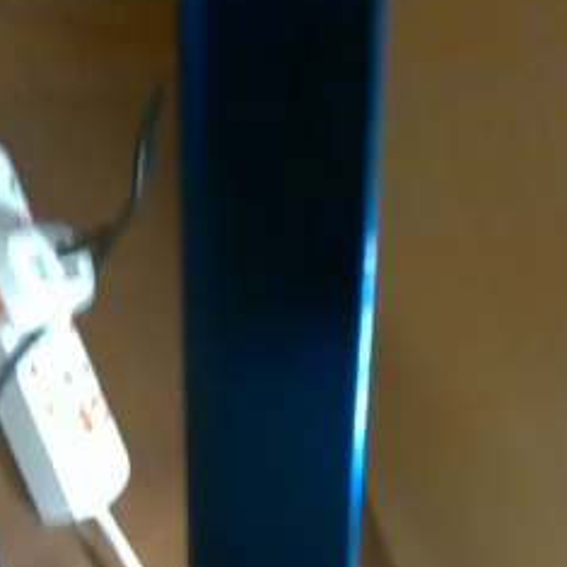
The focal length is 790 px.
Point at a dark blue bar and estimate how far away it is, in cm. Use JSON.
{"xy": [281, 25], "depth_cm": 5.0}
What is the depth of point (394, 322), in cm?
72.7
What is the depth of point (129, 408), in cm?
50.8
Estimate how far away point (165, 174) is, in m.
0.620
